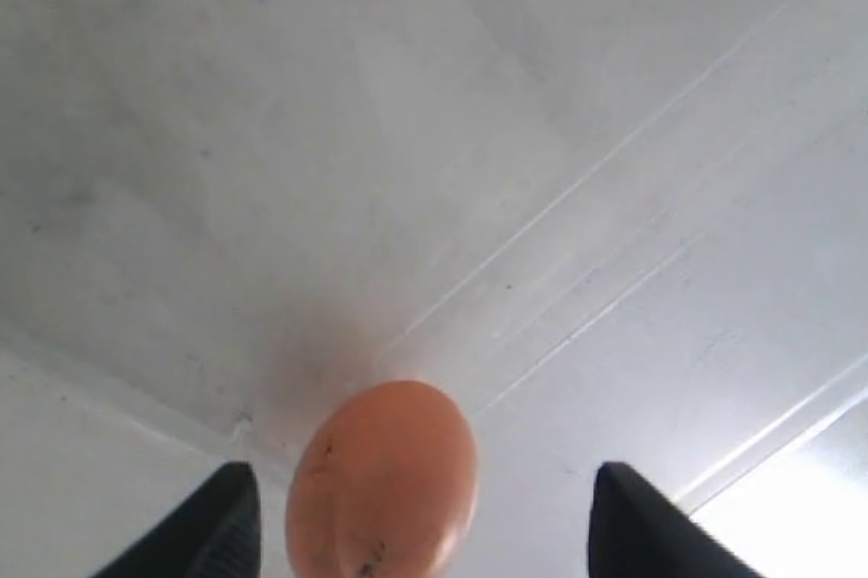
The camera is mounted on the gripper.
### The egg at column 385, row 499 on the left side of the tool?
Yes

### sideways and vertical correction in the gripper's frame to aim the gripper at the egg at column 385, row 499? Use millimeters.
10 millimeters left, 20 millimeters down

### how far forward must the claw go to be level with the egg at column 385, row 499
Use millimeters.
35 millimeters

